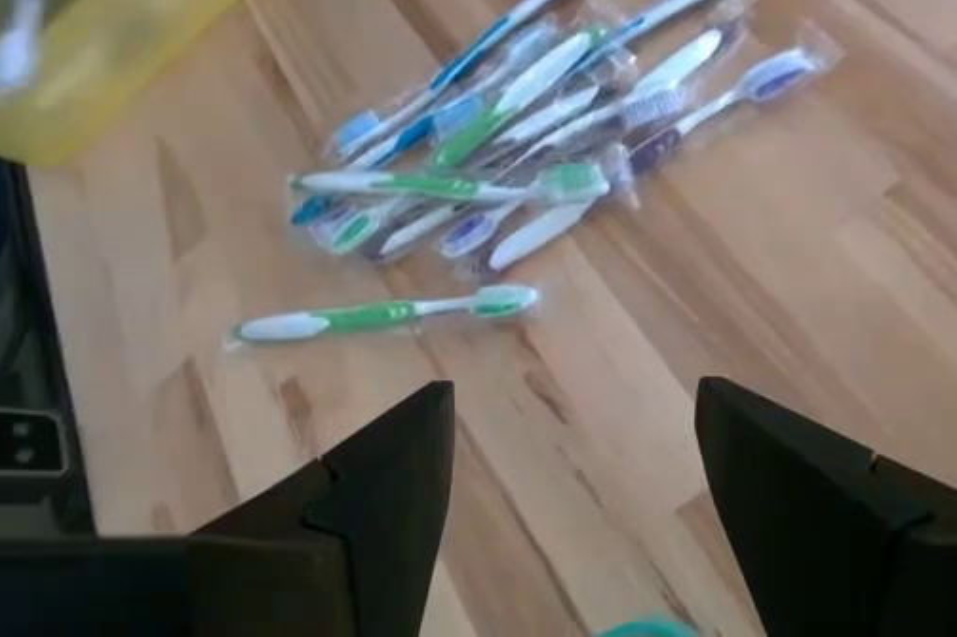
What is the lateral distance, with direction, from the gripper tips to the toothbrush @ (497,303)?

0.025 m to the left

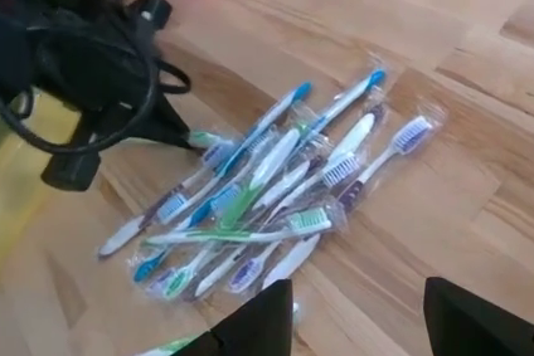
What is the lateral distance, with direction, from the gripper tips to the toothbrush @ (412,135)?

0.052 m to the right

